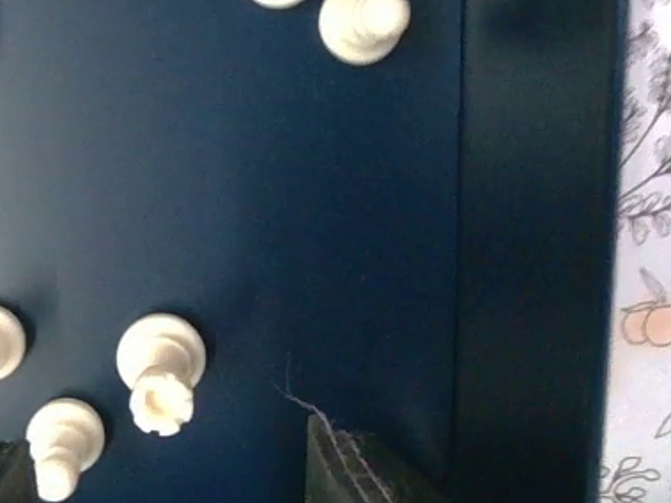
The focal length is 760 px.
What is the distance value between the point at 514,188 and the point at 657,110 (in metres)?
0.051

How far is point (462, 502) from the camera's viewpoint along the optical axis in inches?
6.71

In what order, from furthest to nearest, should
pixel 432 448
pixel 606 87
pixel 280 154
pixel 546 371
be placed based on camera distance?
pixel 432 448 > pixel 280 154 > pixel 546 371 > pixel 606 87

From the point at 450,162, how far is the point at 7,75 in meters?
0.089

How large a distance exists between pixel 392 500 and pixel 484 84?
0.093 m

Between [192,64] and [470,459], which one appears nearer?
[192,64]

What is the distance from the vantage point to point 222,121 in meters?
0.147

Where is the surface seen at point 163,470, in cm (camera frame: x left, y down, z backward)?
(3.7, 4.7, -16.0)

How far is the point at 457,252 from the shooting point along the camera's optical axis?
0.538 feet

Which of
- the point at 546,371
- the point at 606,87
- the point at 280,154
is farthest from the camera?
the point at 280,154

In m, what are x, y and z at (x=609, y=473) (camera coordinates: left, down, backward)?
(-0.059, 0.049, -0.187)

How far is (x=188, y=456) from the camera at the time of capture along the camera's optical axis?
0.161 metres

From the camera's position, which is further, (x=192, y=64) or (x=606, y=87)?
(x=192, y=64)

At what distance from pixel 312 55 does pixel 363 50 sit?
0.010 m

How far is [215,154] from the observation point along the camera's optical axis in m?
0.148

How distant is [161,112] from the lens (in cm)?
14.4

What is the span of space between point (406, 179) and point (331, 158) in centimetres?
1.6

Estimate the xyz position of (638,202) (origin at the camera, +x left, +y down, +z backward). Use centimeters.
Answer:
(-6.1, -1.1, -17.4)

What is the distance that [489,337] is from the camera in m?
0.152

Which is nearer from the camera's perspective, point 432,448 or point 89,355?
point 89,355

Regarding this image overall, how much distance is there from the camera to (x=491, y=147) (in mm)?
147

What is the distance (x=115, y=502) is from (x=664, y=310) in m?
0.125

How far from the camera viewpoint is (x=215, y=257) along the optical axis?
0.153 metres
